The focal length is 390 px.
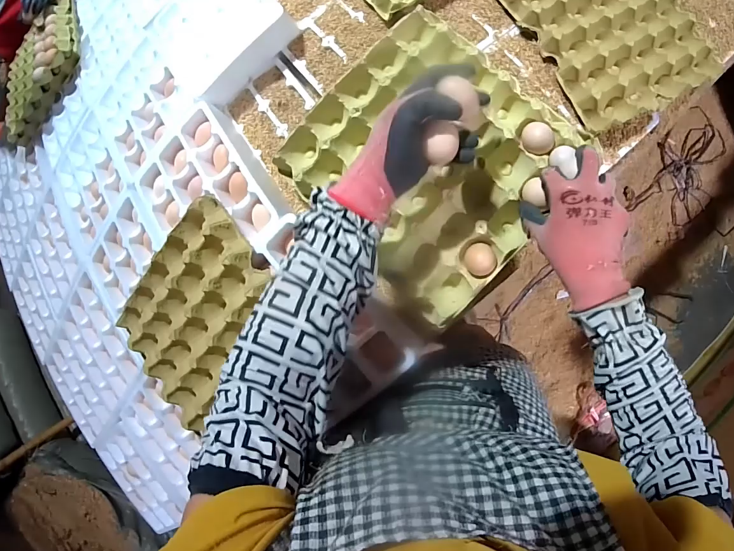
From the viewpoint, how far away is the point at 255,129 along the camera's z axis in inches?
21.81

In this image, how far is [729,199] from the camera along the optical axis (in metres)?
1.000

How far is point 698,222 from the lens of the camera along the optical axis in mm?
1049

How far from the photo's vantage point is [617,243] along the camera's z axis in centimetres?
30.5

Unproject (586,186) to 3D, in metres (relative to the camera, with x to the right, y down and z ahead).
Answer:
(0.197, -0.081, 0.307)

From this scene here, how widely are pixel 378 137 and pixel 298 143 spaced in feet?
0.625

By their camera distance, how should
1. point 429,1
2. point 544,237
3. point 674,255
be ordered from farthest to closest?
point 674,255
point 429,1
point 544,237

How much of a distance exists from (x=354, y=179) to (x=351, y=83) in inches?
7.62

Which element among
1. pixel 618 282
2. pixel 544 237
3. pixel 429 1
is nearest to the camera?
pixel 618 282

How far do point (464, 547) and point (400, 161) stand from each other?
0.284 m

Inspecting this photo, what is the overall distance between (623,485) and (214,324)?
1.589ft

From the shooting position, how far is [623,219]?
30.2 cm

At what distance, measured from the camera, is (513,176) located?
42.8 centimetres

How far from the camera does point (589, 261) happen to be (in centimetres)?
30.1

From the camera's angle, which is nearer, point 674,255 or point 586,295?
point 586,295

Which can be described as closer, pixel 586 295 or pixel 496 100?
pixel 586 295

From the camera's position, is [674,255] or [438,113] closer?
[438,113]

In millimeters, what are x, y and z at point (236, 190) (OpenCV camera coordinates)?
(-187, -118, 522)

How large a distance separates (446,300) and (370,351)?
117mm

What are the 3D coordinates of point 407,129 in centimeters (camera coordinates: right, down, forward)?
(3.0, -11.8, 29.9)

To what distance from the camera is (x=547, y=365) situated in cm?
123.7

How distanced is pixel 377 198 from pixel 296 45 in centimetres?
37.2

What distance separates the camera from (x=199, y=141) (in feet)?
1.706
